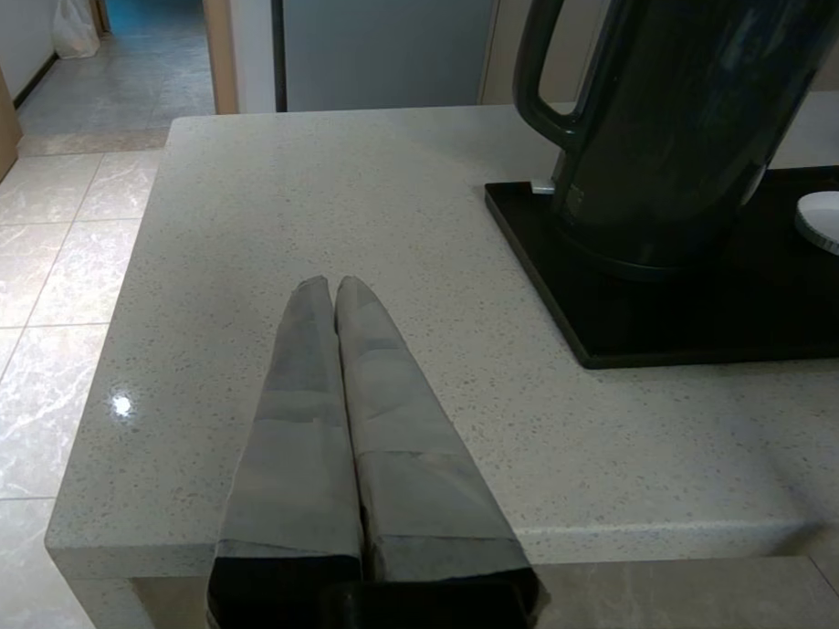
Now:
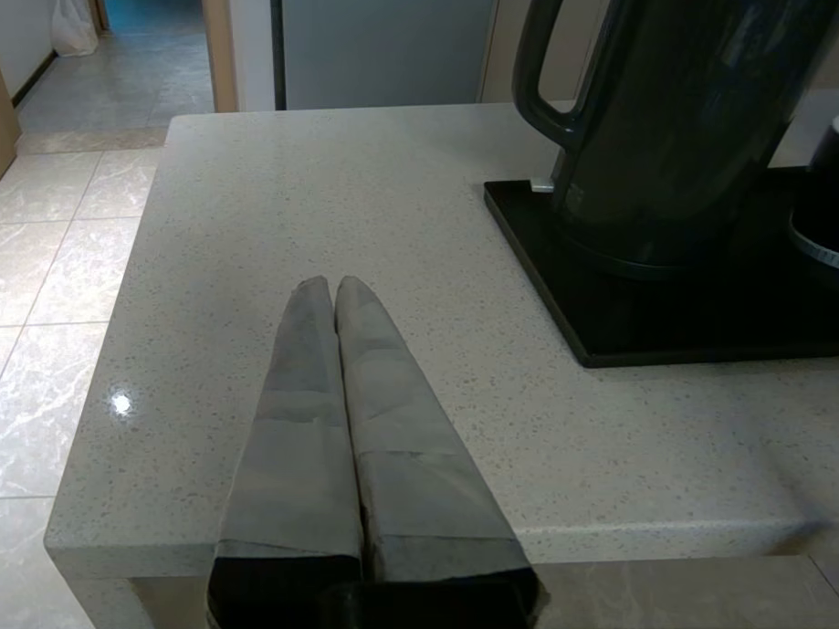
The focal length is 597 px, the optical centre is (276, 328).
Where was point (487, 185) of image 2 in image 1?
[487, 187]
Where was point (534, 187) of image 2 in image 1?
[535, 189]
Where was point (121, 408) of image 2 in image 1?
[122, 409]
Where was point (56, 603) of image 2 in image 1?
[56, 604]
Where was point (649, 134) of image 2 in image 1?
[648, 136]
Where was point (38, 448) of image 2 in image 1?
[39, 449]
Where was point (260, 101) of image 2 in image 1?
[261, 103]
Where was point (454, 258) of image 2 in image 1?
[454, 260]
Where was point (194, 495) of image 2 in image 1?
[195, 495]
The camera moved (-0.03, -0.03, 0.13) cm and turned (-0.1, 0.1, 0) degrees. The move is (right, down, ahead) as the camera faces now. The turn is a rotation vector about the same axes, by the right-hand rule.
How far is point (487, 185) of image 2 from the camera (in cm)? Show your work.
Match in image 1: (487, 187)
Lens distortion: small
With the camera's turn undone = (487, 187) rotated by (0.1, -0.1, 0) degrees = (486, 186)
Parallax in x = 486 − 487 = -1 px, too small to triangulate
Depth by eye ≈ 58.2 cm
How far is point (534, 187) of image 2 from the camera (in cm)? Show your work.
Match in image 1: (535, 189)
Lens distortion: small
With the camera's turn undone = (535, 189) rotated by (0.1, -0.1, 0) degrees = (534, 188)
Parallax in y = 188 − 187 = 1 px, too small to triangulate
Depth by eye ≈ 57.8 cm
